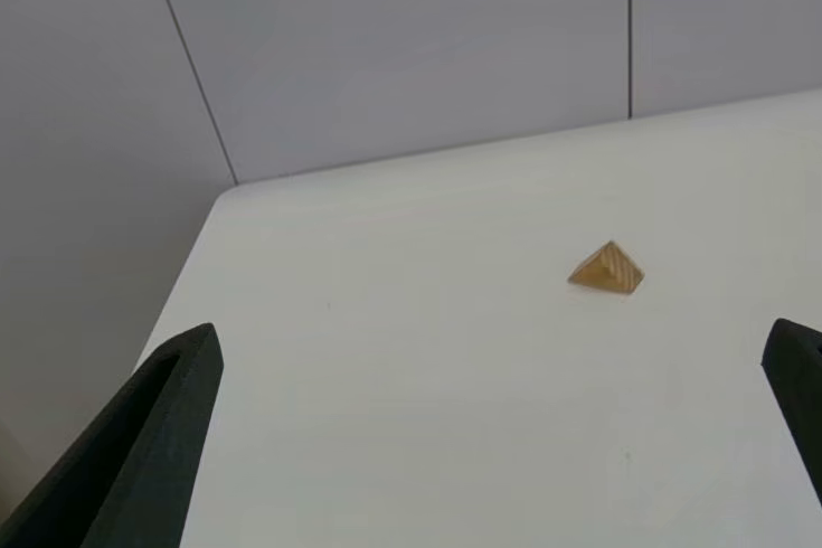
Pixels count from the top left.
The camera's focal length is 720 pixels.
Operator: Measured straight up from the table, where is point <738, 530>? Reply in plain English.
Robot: It's 0.0 centimetres up.
